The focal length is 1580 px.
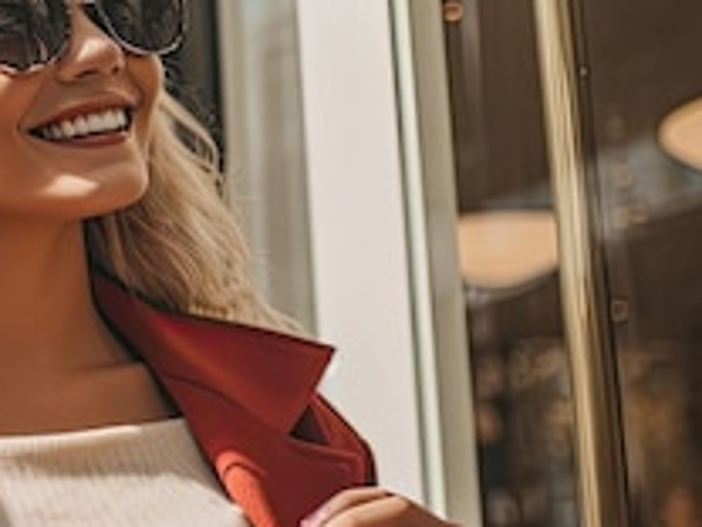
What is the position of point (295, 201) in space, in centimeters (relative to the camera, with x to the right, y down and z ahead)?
(-8, -9, 219)

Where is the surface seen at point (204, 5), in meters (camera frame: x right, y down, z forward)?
(-0.22, -0.38, 2.34)

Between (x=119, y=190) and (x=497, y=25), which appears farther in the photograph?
(x=497, y=25)

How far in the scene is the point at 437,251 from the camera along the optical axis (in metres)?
1.98

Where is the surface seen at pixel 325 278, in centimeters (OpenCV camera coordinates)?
(-3, 2, 211)

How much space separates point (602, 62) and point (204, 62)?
70 cm

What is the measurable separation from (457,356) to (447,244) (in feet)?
0.45

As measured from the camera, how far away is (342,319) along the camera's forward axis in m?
2.07

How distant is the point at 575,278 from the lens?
5.95 feet

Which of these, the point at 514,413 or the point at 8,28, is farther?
the point at 514,413

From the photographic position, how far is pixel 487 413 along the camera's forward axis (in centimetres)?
190

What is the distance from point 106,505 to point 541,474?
0.62 m

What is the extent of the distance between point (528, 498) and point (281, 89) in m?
0.71

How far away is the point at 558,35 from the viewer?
6.17ft

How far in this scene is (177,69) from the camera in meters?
2.32

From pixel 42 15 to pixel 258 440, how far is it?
44 centimetres

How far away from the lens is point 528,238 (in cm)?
187

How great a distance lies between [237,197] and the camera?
2228 mm

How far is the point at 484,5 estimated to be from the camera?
6.46ft

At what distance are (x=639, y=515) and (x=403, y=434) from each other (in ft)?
1.13

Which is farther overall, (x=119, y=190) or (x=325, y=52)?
(x=325, y=52)
